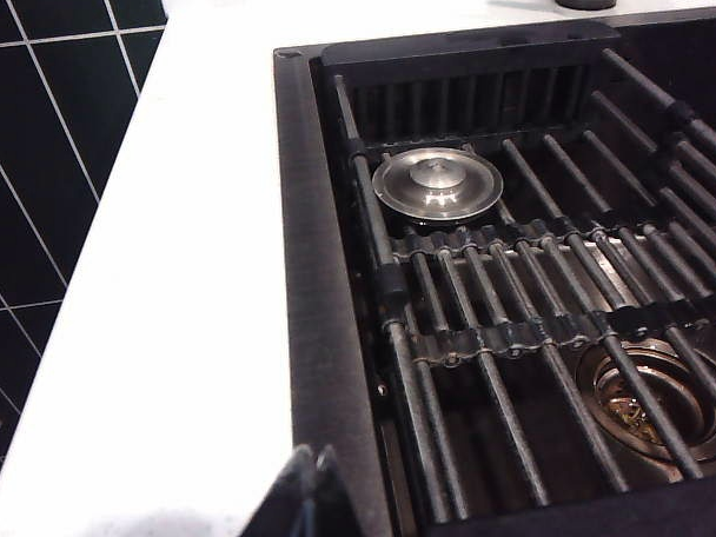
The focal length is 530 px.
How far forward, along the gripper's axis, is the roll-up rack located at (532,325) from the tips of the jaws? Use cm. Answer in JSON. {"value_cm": 15.7}
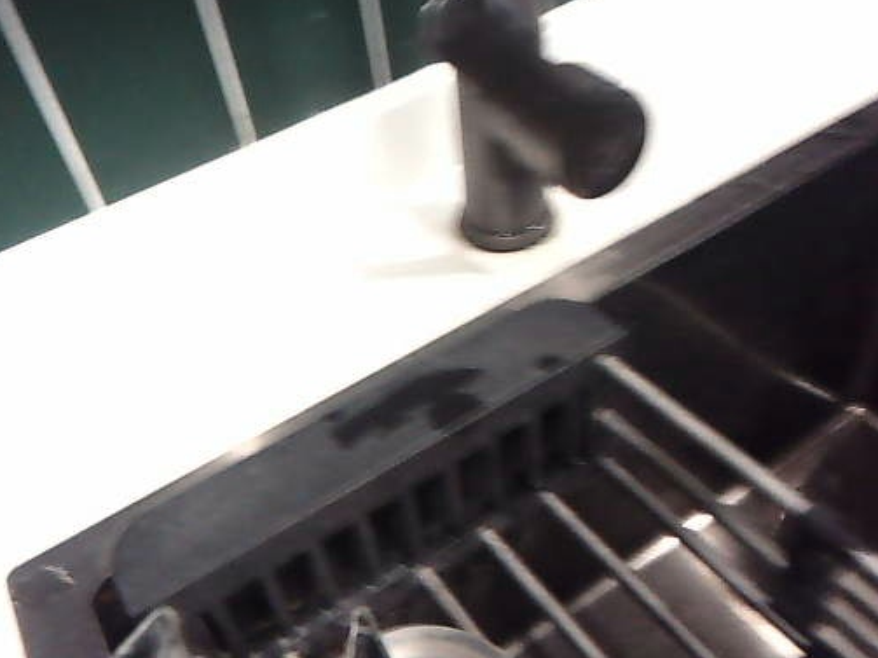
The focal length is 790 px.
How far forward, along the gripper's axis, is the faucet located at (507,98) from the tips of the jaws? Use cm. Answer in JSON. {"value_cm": 22.2}
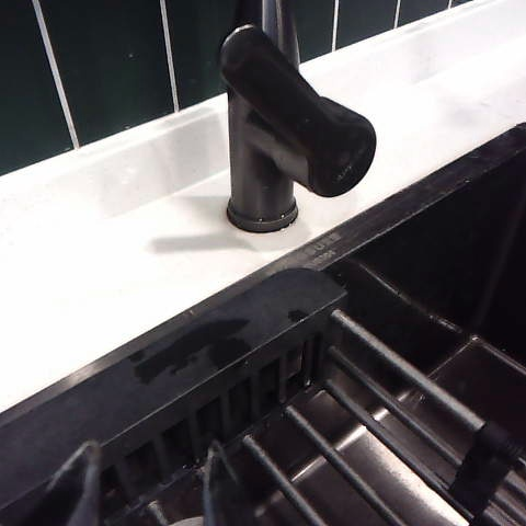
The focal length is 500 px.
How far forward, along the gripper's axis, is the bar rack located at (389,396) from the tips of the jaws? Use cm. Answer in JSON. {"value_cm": 13.8}
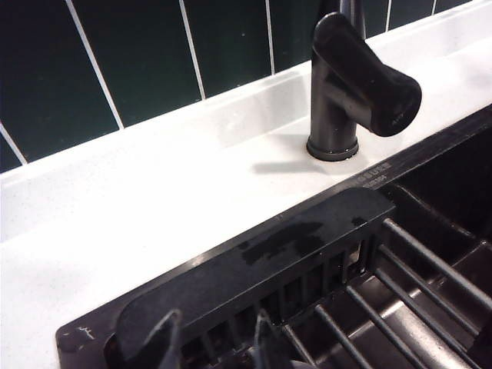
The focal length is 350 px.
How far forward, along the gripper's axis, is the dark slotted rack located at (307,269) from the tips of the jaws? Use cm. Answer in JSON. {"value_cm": 12.4}
